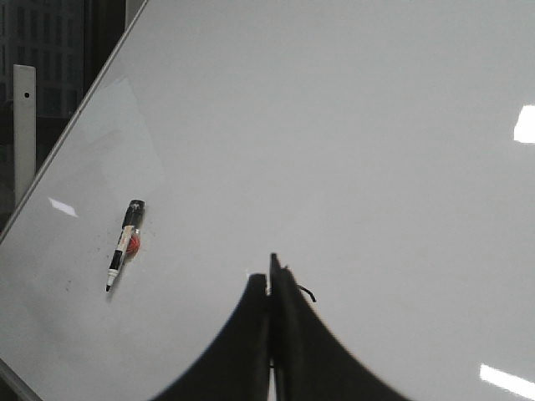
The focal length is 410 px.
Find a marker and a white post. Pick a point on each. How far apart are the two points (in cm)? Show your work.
Marker: at (135, 212), depth: about 62.9 cm
White post: at (22, 73), depth: about 79.2 cm
Offset in the image plane: about 36.8 cm
Depth offset = 79.2 - 62.9 = 16.3 cm
Straight-line distance = sqrt(offset in the image plane^2 + depth offset^2) = sqrt(36.8^2 + 16.3^2) = 40.2 cm
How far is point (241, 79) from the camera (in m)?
0.668
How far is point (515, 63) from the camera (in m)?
0.450
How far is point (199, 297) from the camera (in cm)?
53.6
